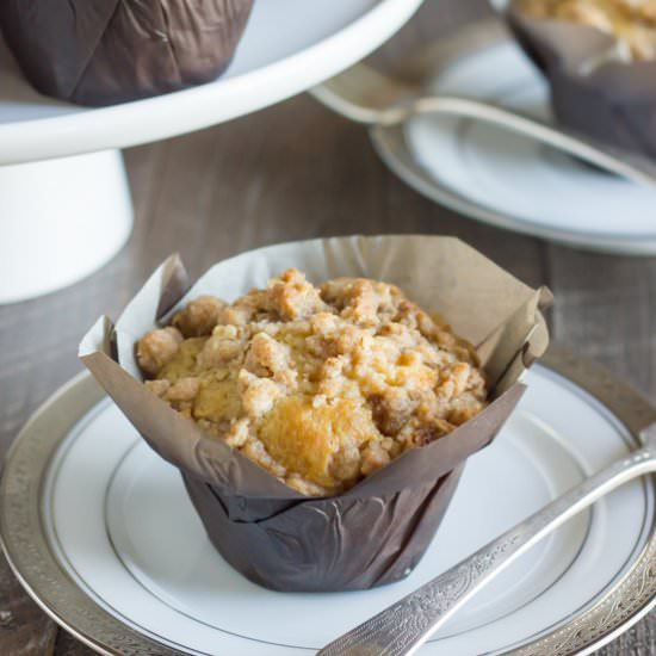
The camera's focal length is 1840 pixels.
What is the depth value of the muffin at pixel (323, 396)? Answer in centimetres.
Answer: Estimated at 40.8 centimetres.
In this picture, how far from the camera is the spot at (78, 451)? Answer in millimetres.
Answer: Close to 466 millimetres.
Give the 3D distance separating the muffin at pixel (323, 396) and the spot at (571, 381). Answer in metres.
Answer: Somewhere around 0.101 metres.
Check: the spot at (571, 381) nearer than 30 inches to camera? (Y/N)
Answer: Y.
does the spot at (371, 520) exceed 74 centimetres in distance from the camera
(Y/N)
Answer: N.
